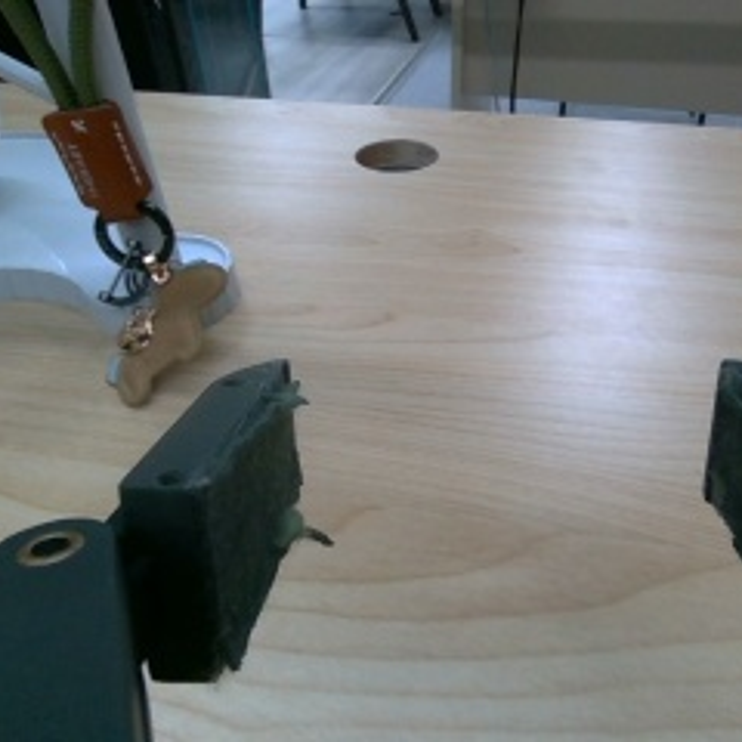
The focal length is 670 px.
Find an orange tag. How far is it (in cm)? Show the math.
Pixel: (88, 134)
Edge pixels: (72, 177), (133, 146)
Span in pixels = √((133 - 72)² + (177 - 146)²) = 68 px
Real span ≈ 2.2 cm
Depth = focal length × real span / span in pixels = 670 × 2.2 / 68 = 21.7 cm
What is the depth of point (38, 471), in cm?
20.7
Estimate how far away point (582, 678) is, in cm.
15.9
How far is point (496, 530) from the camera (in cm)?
19.2
